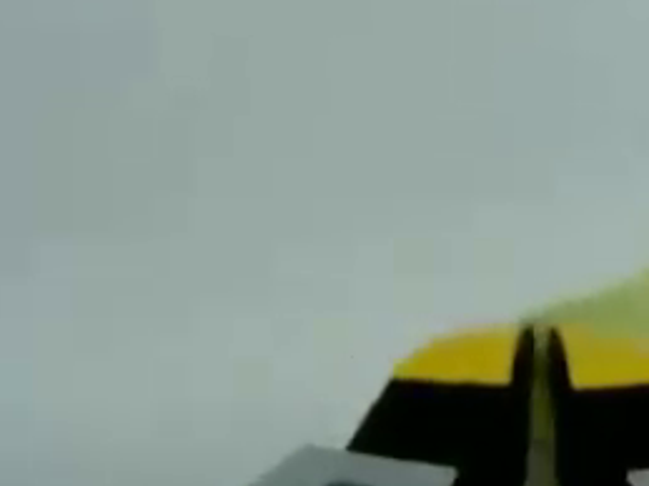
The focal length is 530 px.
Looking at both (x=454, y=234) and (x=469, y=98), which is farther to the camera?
(x=469, y=98)

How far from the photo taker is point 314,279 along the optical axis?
0.150 meters

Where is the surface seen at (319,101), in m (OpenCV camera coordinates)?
(-0.003, -0.049, 0.184)

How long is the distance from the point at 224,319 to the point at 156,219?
3.9 cm

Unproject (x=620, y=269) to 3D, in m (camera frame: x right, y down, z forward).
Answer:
(0.088, 0.011, 0.145)

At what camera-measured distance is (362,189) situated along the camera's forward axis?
0.165 meters

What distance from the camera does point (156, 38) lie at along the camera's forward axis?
0.203 metres

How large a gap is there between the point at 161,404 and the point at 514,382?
0.089 metres

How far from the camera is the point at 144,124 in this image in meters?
0.180

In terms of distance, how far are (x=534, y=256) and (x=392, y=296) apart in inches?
1.77

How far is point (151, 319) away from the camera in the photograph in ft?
0.472

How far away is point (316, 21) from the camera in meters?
0.209

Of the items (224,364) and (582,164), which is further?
(582,164)

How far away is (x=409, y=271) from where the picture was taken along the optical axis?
150mm

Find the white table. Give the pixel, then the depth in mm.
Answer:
[289, 93], 187 mm

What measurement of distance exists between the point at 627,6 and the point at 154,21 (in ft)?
0.770

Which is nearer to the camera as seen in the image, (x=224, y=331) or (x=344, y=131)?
(x=224, y=331)

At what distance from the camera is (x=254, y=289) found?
5.84 inches
